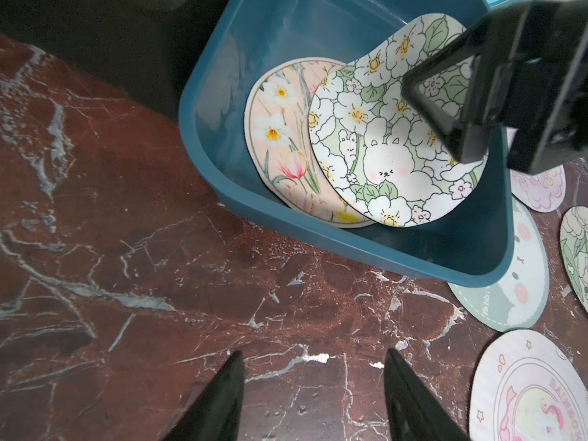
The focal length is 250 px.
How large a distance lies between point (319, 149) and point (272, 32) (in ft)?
0.420

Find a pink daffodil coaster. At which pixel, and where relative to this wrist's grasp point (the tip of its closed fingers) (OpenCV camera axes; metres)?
(279, 144), offset (-0.020, -0.114, 0.129)

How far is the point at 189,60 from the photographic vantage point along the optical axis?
0.167 metres

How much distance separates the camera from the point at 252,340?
0.589ft

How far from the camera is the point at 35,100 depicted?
0.190 meters

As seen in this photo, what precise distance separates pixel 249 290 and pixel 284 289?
27 mm

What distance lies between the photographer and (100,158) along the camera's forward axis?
0.189 meters

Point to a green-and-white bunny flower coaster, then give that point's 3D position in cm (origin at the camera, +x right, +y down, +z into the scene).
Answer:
[382, 153], at (8.8, -6.2, 23.7)

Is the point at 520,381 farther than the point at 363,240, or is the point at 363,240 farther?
the point at 520,381

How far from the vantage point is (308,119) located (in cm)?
23.8

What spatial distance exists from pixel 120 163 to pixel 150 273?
80 mm

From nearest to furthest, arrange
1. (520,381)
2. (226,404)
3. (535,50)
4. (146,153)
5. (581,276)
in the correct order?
1. (226,404)
2. (535,50)
3. (146,153)
4. (520,381)
5. (581,276)

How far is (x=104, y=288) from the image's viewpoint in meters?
0.168

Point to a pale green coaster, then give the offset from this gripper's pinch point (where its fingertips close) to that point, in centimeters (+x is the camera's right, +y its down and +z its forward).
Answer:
[511,290], offset (23.3, 2.3, 15.9)

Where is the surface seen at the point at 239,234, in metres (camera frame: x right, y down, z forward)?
(-0.042, 0.010, 0.199)

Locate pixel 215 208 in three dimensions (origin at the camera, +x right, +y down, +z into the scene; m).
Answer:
(-0.061, -0.009, 0.200)

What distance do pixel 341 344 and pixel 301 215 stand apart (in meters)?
0.116

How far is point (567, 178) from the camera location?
1.152 ft

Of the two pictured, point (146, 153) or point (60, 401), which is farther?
point (146, 153)

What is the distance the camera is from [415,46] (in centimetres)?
20.8
